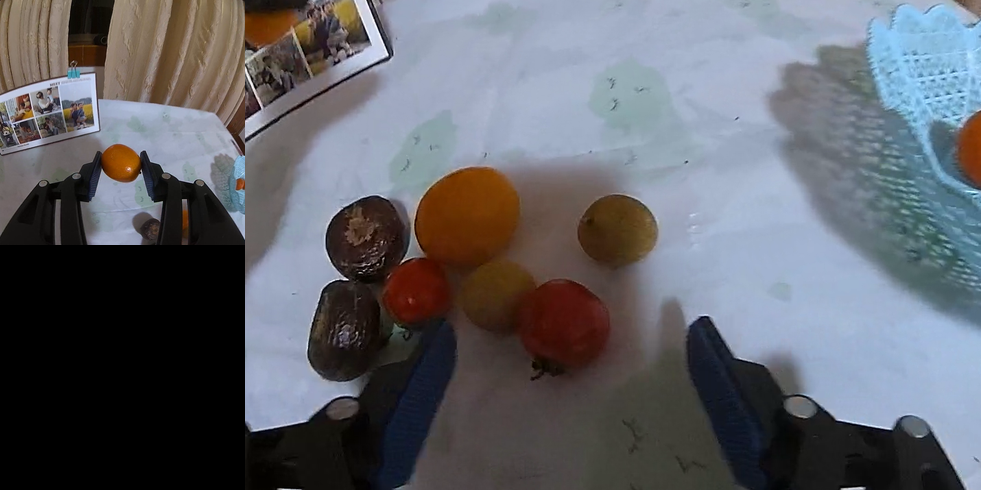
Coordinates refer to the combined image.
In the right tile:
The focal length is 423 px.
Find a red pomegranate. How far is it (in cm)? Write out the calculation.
Position in the image: (563, 322)
Edges: (519, 306), (608, 339)
Apparent span = √((608 − 519)² + (339 − 306)²) = 95 px
Real span ≈ 3.0 cm
Depth = focal length × real span / apparent span = 423 × 3.0 / 95 = 13.4 cm
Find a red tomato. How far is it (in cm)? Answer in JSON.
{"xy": [416, 291], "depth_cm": 14.5}
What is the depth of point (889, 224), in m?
0.137
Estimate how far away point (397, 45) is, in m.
0.368
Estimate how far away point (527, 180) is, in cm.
19.7
